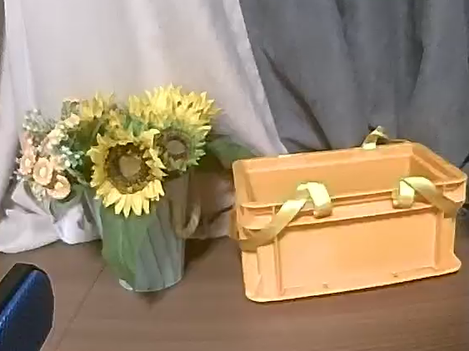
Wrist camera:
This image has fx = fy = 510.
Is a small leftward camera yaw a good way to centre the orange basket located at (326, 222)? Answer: no
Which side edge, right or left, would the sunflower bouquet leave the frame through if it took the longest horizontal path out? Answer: right
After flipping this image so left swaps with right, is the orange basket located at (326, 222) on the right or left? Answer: left
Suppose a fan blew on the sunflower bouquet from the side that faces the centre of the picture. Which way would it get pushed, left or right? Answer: left
